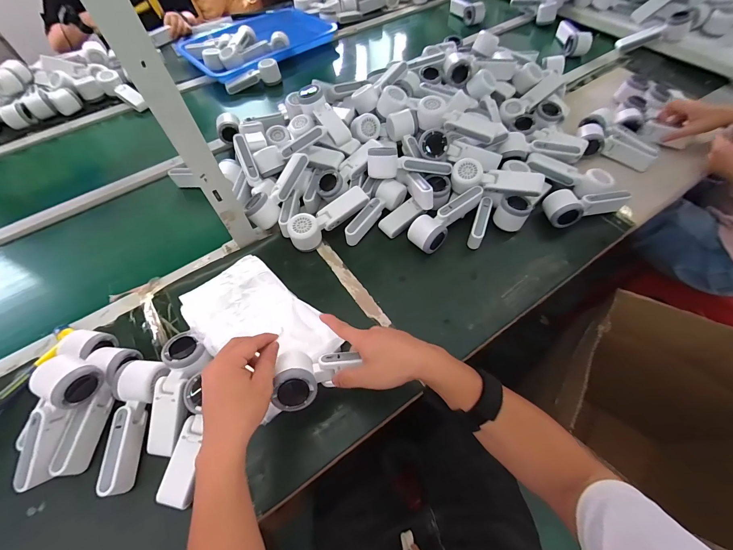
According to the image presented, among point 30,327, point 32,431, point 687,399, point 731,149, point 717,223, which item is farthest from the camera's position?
point 30,327

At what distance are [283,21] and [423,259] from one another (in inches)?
44.87

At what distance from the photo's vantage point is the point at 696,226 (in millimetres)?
727

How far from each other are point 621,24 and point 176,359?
58.32 inches

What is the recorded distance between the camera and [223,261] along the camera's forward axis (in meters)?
0.608

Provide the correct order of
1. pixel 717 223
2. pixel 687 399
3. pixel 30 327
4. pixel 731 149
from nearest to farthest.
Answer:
pixel 731 149
pixel 717 223
pixel 687 399
pixel 30 327

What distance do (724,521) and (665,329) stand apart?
740mm

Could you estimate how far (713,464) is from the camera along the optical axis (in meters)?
0.917

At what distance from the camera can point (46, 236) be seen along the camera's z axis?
44.30 inches

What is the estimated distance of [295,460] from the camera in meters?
0.483

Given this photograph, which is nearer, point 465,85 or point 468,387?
point 468,387

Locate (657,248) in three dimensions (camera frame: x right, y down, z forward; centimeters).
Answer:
(72.7, -6.7, 79.4)

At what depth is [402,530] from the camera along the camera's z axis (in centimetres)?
52.1

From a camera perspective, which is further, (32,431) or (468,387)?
(32,431)

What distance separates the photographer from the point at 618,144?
702 millimetres

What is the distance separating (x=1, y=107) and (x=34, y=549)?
1070 mm

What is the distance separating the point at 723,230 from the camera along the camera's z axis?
2.338 ft

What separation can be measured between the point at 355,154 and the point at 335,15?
828 millimetres

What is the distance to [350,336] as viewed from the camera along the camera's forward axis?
0.411 metres

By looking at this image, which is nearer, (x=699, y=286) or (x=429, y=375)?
(x=429, y=375)

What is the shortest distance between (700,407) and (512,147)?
0.865m

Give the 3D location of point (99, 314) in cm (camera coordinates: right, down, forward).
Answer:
(-47.6, 7.1, 56.7)

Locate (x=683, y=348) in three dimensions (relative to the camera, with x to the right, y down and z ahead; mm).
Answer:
(765, 178, 768)
